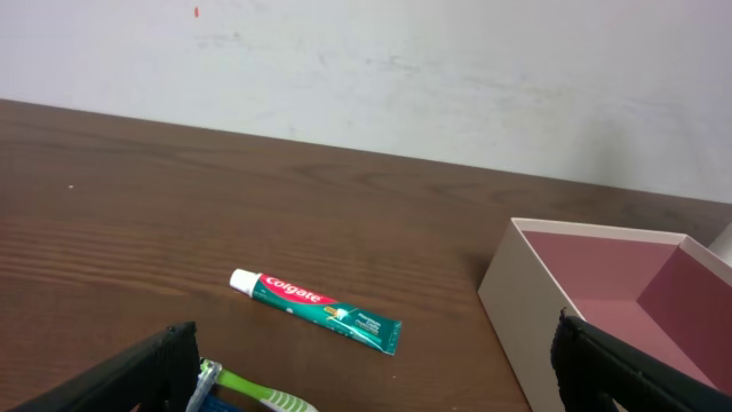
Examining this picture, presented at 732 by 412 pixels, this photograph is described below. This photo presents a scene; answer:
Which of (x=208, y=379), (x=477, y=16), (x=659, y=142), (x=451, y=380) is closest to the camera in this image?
(x=208, y=379)

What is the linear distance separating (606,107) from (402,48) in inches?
13.70

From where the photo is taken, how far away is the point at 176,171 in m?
0.47

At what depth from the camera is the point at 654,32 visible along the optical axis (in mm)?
533

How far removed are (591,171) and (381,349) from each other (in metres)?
0.57

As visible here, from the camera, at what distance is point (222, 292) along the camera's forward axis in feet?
1.03

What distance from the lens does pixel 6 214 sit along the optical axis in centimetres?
34.8

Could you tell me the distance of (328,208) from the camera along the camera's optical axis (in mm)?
452

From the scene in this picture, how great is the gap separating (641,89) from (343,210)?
1.682ft

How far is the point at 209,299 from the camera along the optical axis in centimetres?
30.7

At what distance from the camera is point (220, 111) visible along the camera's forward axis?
1.860ft

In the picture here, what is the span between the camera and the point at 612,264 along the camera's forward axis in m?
0.37

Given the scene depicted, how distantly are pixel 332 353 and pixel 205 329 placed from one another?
9.9cm

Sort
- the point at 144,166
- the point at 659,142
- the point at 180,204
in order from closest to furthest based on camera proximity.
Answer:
the point at 180,204, the point at 144,166, the point at 659,142

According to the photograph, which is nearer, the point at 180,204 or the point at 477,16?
the point at 180,204

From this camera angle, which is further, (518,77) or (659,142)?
(659,142)

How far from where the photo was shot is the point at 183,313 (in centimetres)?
29.1

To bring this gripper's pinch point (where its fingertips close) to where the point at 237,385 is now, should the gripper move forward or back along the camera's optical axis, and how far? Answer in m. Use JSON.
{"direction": "forward", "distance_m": 0.146}

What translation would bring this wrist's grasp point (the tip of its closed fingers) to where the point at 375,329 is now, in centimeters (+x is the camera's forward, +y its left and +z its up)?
(20.2, -0.6, -6.4)

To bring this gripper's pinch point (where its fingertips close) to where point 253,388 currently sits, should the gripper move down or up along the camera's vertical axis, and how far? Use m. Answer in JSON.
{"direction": "down", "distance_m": 0.085}

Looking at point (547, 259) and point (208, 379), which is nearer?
point (208, 379)

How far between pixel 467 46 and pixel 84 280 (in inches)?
20.75

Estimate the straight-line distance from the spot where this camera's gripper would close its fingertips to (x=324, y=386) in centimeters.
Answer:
19.1

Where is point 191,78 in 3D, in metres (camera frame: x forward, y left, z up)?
(0.537, 0.259, 0.187)

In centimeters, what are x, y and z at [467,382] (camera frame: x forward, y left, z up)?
(28.2, -7.5, -13.4)

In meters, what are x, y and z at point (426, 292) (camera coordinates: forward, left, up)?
(0.358, -0.055, -0.082)

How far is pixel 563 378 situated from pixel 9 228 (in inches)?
17.56
